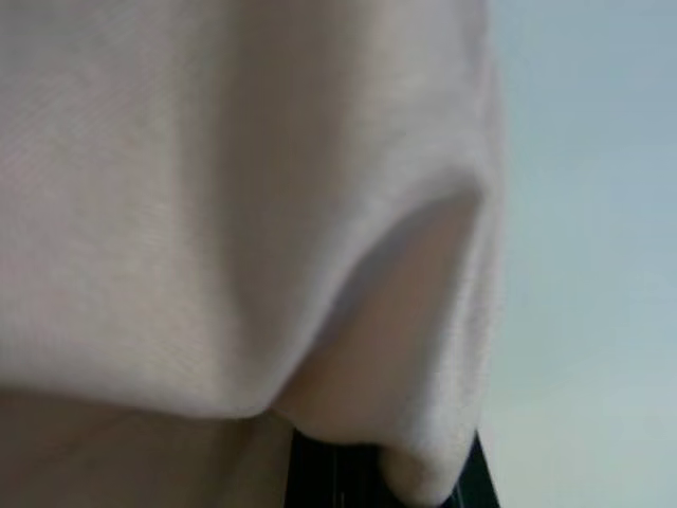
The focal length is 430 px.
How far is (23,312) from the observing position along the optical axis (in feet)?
0.322

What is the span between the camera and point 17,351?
96 mm

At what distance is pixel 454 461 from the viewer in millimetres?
63

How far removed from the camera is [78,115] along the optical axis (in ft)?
0.369

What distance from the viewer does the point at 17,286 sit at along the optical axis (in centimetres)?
10.0

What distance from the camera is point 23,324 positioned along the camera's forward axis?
97mm

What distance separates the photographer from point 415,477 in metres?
0.063

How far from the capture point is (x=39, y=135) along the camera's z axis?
0.108m

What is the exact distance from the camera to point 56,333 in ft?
0.325
